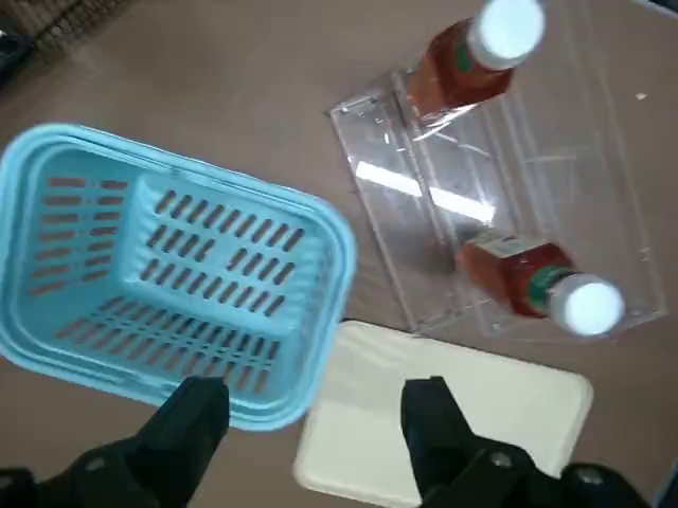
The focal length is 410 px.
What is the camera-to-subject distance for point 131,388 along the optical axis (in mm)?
388

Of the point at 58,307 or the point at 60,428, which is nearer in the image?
the point at 58,307

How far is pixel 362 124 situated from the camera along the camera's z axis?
1.699 ft

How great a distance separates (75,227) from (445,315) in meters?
0.46

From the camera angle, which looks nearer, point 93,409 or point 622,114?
point 622,114

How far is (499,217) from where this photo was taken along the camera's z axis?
0.54m

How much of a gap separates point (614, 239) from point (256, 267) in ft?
1.57

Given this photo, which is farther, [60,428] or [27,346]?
[60,428]

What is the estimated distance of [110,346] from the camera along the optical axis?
425 millimetres

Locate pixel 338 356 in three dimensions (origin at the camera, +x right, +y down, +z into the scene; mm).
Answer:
(-5, 135, 568)

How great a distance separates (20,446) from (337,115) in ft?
2.15

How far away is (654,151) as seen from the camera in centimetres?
52.3

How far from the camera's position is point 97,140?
1.145 feet

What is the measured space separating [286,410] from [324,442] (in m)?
0.23

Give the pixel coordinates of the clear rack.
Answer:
[398,229]

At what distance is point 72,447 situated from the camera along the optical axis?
59.5cm

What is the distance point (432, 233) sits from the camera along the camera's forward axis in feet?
1.77

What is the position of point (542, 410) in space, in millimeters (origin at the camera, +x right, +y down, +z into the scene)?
(286, 217, 579)
